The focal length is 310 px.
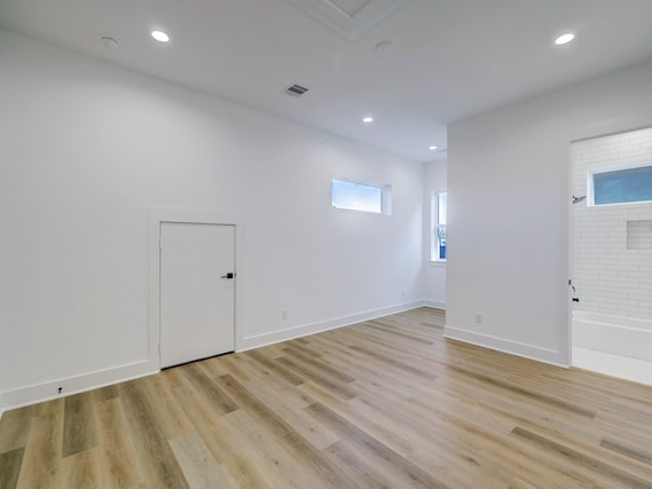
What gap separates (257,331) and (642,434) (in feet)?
12.3

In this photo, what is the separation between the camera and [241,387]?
2.96m

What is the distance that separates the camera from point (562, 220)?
3.45 metres

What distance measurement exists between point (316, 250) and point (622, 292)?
15.5ft

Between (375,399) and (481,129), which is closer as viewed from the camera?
(375,399)

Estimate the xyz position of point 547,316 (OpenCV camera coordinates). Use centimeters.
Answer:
(259, 84, 357)

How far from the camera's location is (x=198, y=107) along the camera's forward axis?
363 centimetres

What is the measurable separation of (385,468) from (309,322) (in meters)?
2.88

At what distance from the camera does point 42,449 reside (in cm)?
208

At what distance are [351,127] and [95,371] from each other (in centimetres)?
438

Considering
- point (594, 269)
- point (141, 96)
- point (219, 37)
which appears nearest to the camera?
point (219, 37)

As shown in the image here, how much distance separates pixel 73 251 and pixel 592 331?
6.24 metres

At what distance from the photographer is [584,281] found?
5.06 m

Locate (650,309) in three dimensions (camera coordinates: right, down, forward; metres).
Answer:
(4.71, 0.95, 4.42)

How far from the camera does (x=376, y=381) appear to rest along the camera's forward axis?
3.08m

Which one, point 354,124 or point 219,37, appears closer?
point 219,37

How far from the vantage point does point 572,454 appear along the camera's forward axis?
2007mm

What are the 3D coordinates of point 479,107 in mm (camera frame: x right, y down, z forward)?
(1993, -1782, 3958)

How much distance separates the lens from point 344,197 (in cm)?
528

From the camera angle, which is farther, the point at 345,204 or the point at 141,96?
the point at 345,204

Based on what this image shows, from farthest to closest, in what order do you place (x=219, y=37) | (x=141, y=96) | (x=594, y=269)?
(x=594, y=269)
(x=141, y=96)
(x=219, y=37)

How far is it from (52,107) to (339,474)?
3.78 m

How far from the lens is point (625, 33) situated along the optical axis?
2.54 meters
